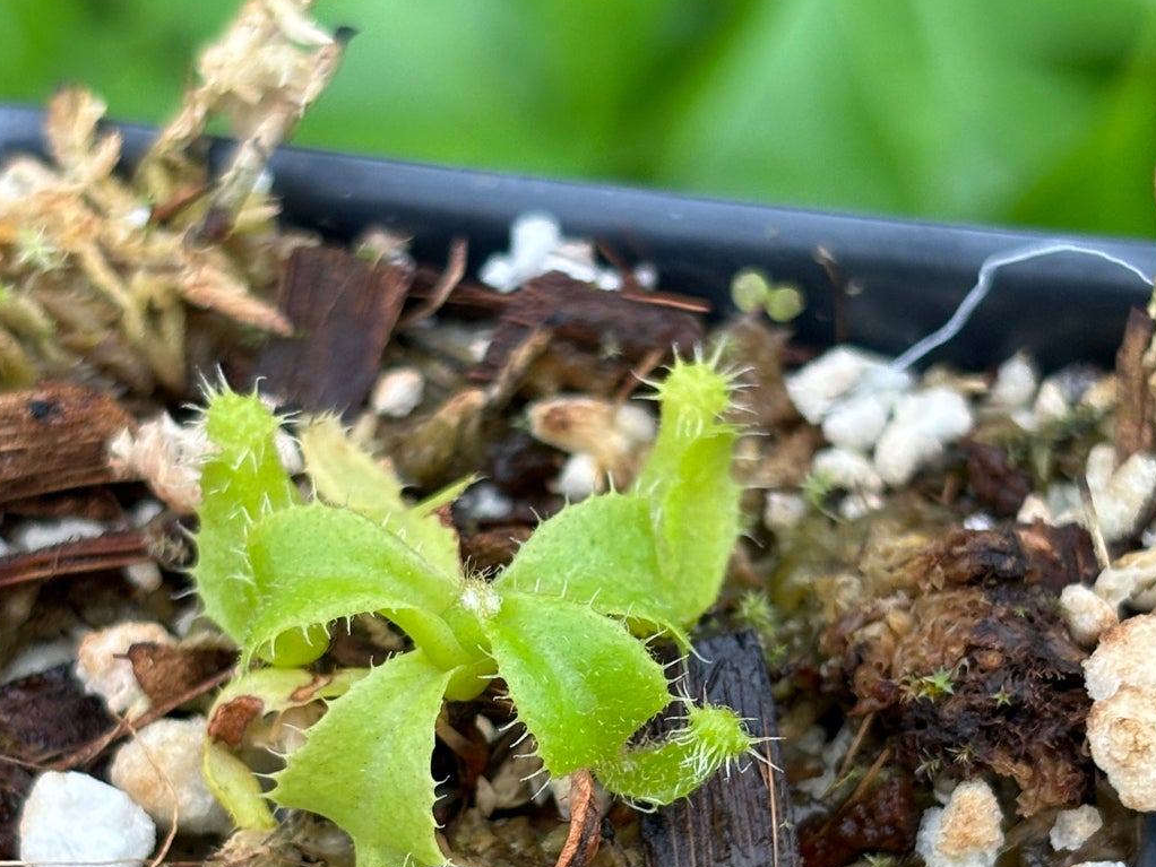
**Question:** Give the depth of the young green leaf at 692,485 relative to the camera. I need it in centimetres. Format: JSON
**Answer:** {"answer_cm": 10.8}

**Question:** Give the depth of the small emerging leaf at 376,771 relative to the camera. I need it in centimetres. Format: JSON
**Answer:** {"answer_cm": 10.1}

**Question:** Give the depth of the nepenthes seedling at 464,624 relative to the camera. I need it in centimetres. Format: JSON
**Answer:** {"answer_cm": 10.2}

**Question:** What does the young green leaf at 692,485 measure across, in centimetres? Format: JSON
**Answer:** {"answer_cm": 0.5}

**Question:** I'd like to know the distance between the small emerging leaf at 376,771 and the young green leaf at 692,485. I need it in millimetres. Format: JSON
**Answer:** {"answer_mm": 21}

